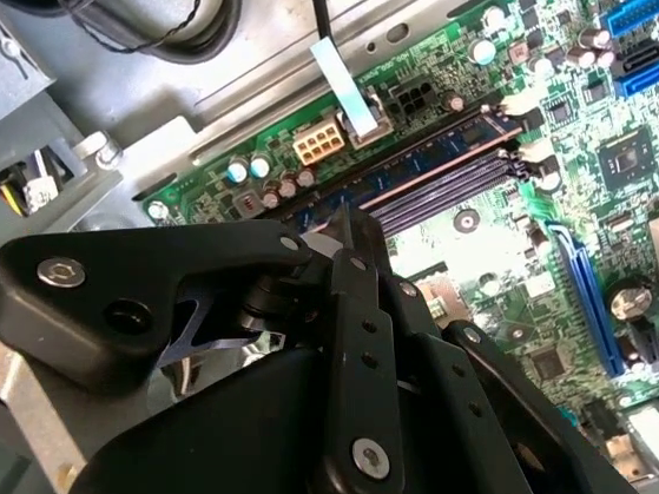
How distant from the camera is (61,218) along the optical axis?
0.514 feet

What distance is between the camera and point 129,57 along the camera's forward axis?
0.19 metres

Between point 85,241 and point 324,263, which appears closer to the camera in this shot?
point 85,241

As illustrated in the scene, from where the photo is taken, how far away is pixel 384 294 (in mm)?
123

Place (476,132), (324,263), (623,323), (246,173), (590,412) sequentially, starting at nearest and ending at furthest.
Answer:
(324,263) → (476,132) → (246,173) → (623,323) → (590,412)

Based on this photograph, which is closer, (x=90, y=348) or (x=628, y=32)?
(x=90, y=348)

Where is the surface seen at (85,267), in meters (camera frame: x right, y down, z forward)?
(-0.038, 0.003, 0.073)

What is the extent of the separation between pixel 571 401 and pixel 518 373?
19.9 cm

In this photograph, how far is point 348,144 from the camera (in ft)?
0.63

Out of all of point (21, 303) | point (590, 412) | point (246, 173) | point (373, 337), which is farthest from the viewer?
point (590, 412)

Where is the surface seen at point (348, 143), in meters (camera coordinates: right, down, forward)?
(0.008, -0.043, 0.191)

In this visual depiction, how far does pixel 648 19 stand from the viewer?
0.17 meters

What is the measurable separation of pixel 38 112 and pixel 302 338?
0.15 m

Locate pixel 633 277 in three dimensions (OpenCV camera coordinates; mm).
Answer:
(152, 15, 229)

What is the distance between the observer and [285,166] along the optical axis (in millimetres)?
199

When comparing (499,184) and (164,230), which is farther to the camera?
(499,184)

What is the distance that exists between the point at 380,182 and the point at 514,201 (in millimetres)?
72

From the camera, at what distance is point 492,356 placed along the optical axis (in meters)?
0.11

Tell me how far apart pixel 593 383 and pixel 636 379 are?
24mm

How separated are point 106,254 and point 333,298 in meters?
0.04

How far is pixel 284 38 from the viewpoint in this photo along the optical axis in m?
0.19

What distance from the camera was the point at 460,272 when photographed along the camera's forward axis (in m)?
0.23
